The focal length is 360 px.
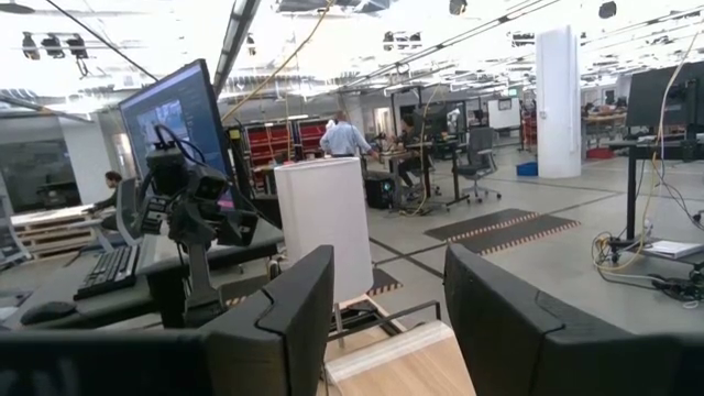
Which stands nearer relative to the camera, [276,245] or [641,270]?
[276,245]

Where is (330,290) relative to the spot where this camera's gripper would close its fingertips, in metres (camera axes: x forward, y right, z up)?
(-0.013, -0.017, -0.006)

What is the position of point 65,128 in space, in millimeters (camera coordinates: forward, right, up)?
(4137, -3385, 847)

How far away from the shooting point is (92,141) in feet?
13.917

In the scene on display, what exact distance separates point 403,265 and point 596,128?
4.129m

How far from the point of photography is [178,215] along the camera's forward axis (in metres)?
0.523

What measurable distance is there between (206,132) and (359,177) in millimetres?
480

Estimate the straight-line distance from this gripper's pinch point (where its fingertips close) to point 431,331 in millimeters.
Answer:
474

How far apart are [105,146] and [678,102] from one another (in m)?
5.470

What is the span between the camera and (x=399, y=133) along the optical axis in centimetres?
484.7

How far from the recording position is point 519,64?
5196 mm

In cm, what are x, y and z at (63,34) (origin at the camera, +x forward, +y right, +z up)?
(347.5, -286.3, 162.9)

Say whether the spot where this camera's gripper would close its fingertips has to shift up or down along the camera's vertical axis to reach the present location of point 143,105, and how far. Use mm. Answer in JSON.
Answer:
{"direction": "up", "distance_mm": 316}

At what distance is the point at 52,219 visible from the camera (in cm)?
337.7

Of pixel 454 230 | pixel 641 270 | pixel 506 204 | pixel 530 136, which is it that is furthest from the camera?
pixel 530 136

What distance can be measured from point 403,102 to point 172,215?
475.2 centimetres

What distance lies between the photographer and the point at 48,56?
363.4 cm

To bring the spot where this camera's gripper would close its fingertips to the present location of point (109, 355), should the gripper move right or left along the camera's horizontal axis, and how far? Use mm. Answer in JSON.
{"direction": "left", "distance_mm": 35}

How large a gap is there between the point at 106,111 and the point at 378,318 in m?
4.789

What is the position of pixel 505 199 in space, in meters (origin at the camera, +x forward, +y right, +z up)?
(4.592, 1.944, 0.010)

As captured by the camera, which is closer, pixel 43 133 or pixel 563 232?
pixel 563 232

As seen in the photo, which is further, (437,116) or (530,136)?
(530,136)

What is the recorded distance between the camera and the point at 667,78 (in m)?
2.298

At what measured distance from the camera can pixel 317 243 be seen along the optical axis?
60.5 cm

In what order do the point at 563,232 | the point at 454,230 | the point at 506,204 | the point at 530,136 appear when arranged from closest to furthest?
1. the point at 563,232
2. the point at 454,230
3. the point at 506,204
4. the point at 530,136

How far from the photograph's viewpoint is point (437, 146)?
4562 millimetres

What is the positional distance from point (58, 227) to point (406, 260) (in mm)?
3318
